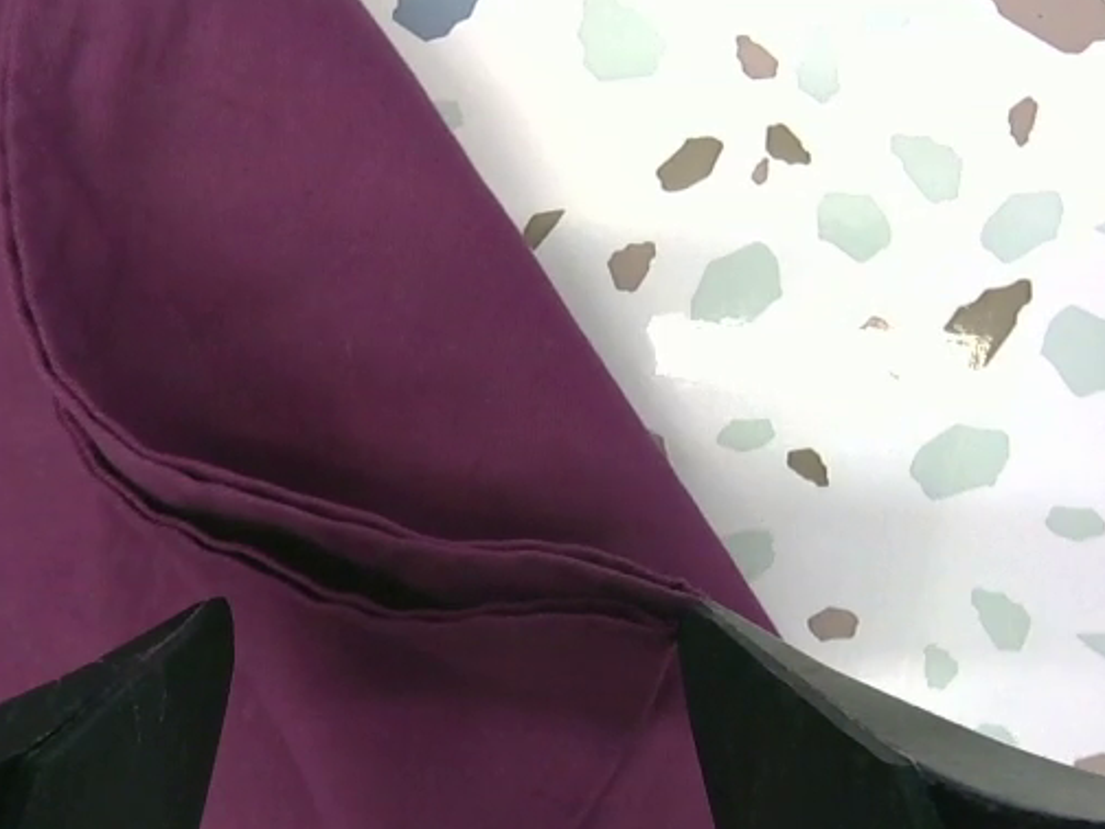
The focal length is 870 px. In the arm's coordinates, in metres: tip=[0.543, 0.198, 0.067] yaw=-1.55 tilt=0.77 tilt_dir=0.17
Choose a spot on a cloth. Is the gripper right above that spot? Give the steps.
Cloth: at (150, 312)
Where the gripper would land: (473, 592)
Gap right in the image: about -0.068 m
Gap up in the image: about 0.056 m
Image right, in the arm's axes = (cos(yaw), sin(yaw)) = (cos(-1.55), sin(-1.55)) = (0.021, -1.000)
Image up, in the arm's axes = (-sin(yaw), cos(yaw)) = (1.000, 0.021)
Move = gap right * image right + gap up * image up = -0.068 * (0.021, -1.000) + 0.056 * (1.000, 0.021) = (0.055, 0.069) m
New position = tip + move = (0.543, 0.198) + (0.055, 0.069) = (0.598, 0.267) m
Length of the move = sqrt(0.055^2 + 0.069^2) = 0.088 m
Lined up (within 0.02 m)? 0.088 >= 0.02, so no
